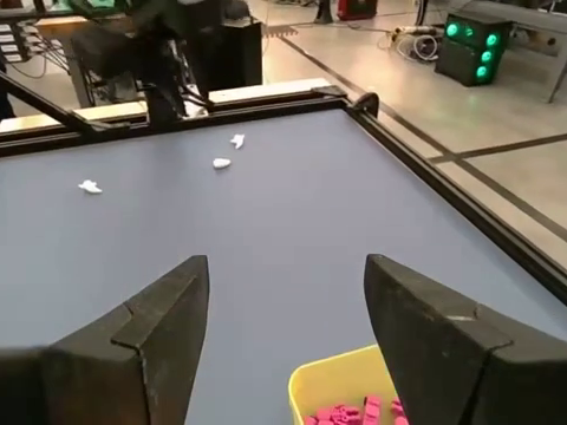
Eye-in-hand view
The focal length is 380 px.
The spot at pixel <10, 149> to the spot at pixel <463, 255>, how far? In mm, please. About 738 mm
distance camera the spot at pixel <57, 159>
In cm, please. About 63.3 cm
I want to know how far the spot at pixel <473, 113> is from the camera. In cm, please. About 272.9 cm
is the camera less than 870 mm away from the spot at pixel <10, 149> Yes
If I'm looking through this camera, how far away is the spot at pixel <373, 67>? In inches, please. About 138.9 in
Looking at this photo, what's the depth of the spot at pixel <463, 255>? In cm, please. About 46.3 cm
